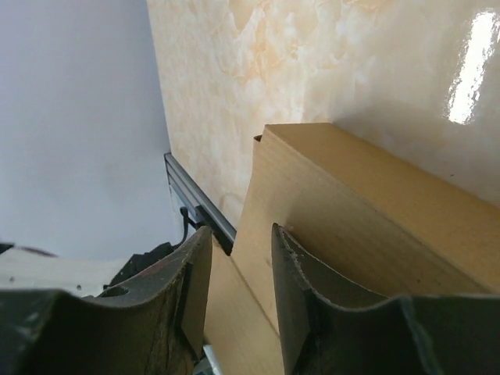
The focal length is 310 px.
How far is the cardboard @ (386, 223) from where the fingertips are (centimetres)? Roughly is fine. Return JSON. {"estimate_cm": 7}
